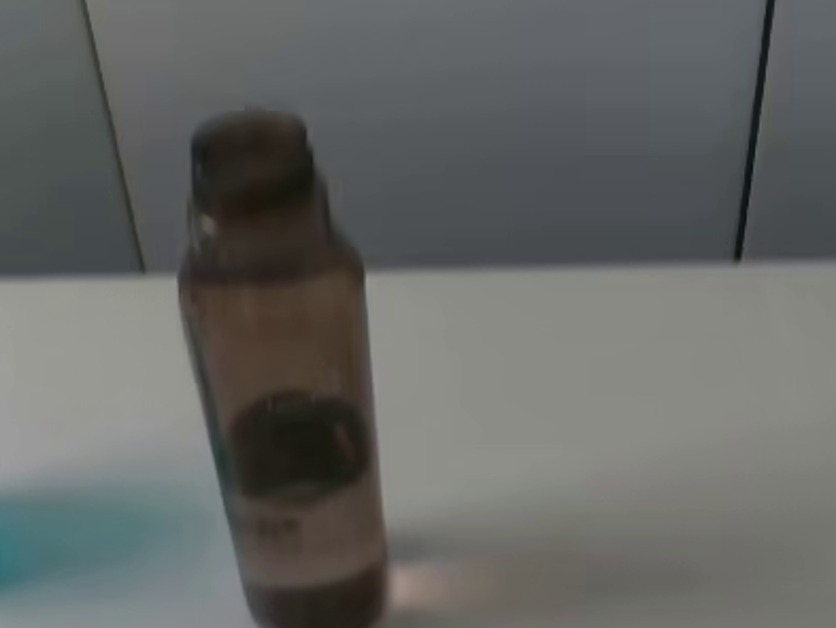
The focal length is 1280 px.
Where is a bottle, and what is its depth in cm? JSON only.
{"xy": [281, 390], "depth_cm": 43.9}
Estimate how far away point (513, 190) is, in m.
0.813
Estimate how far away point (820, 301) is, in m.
0.661
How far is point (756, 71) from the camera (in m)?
0.740
